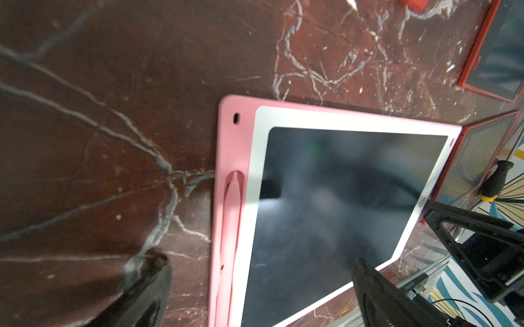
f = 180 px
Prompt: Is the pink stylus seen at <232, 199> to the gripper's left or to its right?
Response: Left

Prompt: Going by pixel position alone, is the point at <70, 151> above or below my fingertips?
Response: Above

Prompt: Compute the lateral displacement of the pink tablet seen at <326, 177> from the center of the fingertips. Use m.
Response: 0.044 m to the right

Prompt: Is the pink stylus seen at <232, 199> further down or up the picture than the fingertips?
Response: Up

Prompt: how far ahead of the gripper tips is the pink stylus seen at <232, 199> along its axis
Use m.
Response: About 0.014 m

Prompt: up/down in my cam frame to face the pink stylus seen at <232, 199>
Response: Up

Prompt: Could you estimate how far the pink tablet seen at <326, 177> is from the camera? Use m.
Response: About 0.125 m

